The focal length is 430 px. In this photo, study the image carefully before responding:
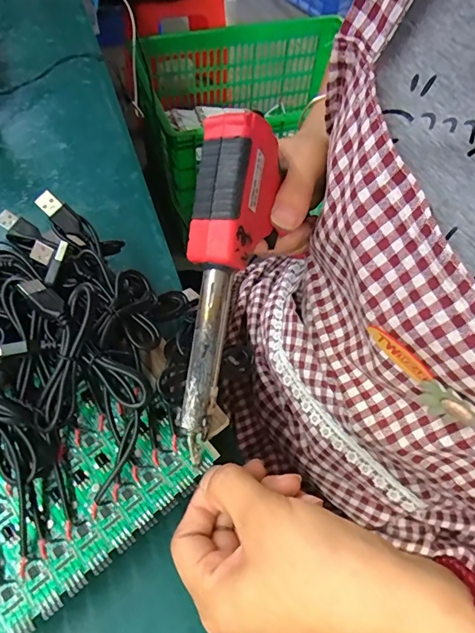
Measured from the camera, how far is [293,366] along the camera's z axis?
1.151 ft

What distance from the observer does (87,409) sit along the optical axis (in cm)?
25.6

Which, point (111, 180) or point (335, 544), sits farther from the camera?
point (111, 180)

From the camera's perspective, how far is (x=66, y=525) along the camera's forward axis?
0.22 metres

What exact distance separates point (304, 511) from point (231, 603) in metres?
0.05

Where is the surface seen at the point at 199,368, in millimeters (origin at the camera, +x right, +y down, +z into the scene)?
(-20, 27, 223)

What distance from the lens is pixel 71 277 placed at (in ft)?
0.87

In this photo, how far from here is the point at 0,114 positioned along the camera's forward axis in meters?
0.46

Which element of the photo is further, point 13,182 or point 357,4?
point 13,182

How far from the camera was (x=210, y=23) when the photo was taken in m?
1.40

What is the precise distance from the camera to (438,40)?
19.9 cm

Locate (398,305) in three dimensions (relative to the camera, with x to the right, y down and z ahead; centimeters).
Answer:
(7.9, -0.6, 21.2)

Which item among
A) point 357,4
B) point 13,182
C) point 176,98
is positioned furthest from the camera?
point 176,98

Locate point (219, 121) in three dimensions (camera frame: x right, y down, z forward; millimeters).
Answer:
(-9, -101, 224)

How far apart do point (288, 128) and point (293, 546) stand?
1.01m

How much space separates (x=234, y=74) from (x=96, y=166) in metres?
1.13

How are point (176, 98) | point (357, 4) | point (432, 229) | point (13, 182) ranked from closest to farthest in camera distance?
point (432, 229), point (357, 4), point (13, 182), point (176, 98)

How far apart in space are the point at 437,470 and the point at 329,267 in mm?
140

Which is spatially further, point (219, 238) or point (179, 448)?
point (179, 448)

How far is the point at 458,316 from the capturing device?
0.18m

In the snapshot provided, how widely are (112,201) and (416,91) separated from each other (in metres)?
0.27

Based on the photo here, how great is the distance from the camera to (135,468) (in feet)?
0.77

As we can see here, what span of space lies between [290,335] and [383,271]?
0.496 feet
